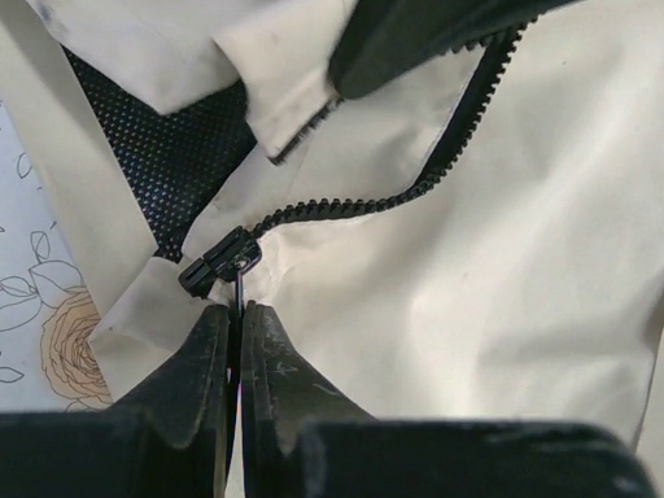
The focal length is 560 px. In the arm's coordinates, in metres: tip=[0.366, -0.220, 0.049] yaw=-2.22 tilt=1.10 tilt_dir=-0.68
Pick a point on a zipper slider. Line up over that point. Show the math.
Zipper slider: at (235, 254)
Where the gripper would land: (240, 328)
Error right in the image ≈ -0.002 m
Error up in the image ≈ 0.013 m
Image right, in the arm's axes = (cos(yaw), sin(yaw)) = (cos(-2.22), sin(-2.22)) = (-0.605, -0.797)
Image up, in the arm's axes = (-sin(yaw), cos(yaw)) = (0.797, -0.605)
Move = error right * image right + error up * image up = -0.002 * (-0.605, -0.797) + 0.013 * (0.797, -0.605) = (0.012, -0.006) m
Target = tip + move = (0.366, -0.220) + (0.012, -0.006) = (0.378, -0.226) m
Distance to move = sqrt(0.012^2 + (-0.006)^2) = 0.013 m
Lined up before the move (within 0.02 m)? 0.013 < 0.02, so yes
